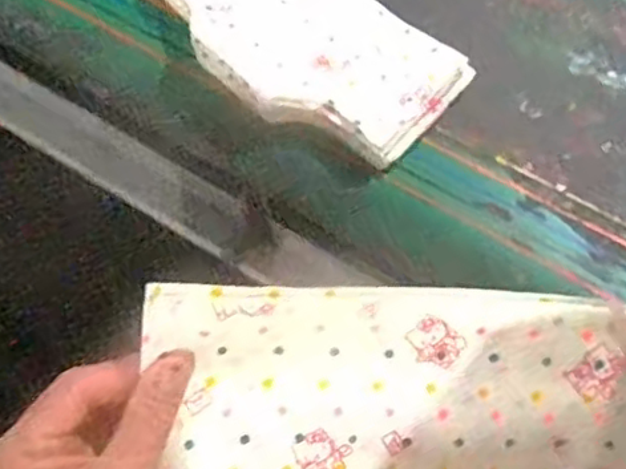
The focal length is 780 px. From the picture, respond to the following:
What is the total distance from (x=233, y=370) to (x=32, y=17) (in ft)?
1.535

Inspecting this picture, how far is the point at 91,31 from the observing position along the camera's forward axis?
2.342 feet

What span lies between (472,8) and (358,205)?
0.728ft

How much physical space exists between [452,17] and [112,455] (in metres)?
0.483

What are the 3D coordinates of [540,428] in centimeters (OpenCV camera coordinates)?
(12.6, 10.6, 44.4)

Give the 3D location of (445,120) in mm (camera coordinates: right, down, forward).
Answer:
(113, -97, 655)

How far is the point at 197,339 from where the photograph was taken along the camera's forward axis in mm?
401

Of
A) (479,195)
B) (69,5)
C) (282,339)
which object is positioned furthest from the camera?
(69,5)

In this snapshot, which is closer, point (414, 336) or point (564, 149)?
point (414, 336)

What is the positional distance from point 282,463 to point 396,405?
67 millimetres

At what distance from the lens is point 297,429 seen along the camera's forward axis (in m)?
0.430

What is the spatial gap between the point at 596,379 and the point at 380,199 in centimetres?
24.5

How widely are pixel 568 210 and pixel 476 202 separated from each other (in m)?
0.073

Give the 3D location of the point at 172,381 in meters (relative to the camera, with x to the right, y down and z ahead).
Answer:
(-0.067, 0.070, 0.393)

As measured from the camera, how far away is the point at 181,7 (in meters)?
0.692

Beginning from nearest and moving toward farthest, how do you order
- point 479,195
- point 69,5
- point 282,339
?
point 282,339
point 479,195
point 69,5

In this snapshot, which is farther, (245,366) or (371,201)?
(371,201)

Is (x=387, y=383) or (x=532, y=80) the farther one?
(x=532, y=80)

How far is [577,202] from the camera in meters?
0.619

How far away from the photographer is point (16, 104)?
69.8cm

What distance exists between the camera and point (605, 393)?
43.8cm

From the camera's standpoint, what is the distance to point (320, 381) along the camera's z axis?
426 millimetres

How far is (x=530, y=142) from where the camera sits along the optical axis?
2.107 feet
